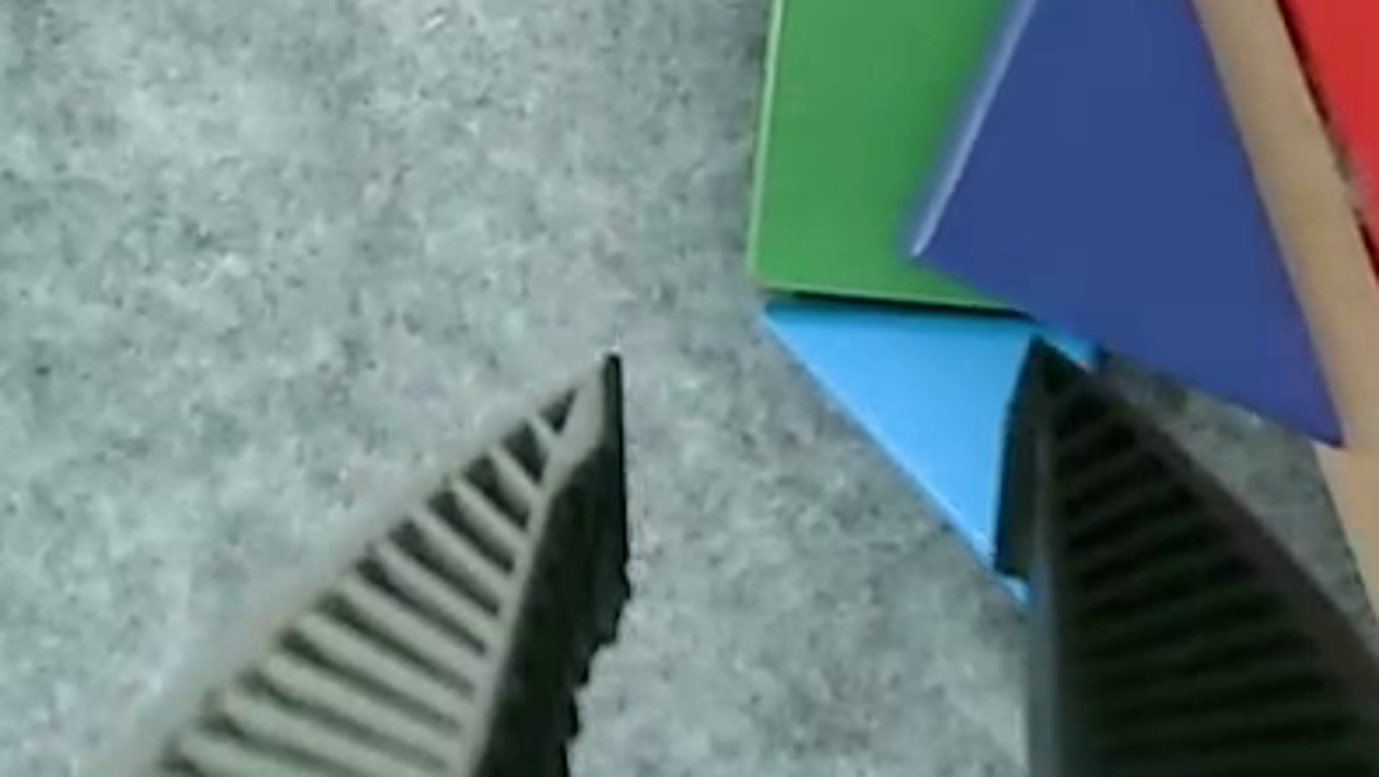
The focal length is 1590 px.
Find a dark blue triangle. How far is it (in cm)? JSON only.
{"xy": [1097, 201], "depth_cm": 14.7}
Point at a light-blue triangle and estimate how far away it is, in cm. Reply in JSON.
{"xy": [925, 376], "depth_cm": 15.6}
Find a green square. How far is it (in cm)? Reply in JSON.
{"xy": [880, 33], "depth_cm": 15.4}
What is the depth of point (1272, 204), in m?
0.150
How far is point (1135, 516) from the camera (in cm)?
11.1
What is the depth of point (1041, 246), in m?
0.146
